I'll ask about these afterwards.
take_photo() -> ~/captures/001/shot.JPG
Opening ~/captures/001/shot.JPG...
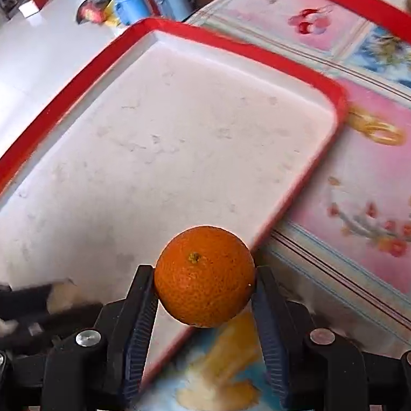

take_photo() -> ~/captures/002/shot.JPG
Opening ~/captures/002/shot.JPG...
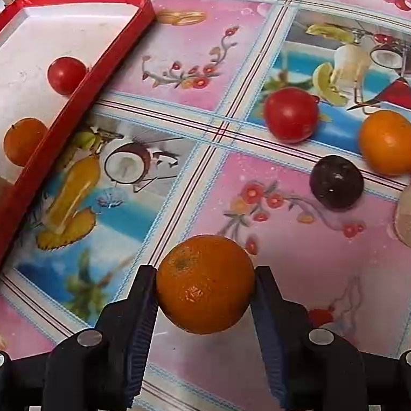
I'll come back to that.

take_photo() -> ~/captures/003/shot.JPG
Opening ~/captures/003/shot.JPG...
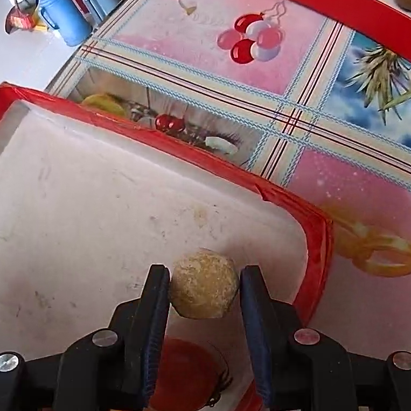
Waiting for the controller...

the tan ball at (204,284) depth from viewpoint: 11 cm
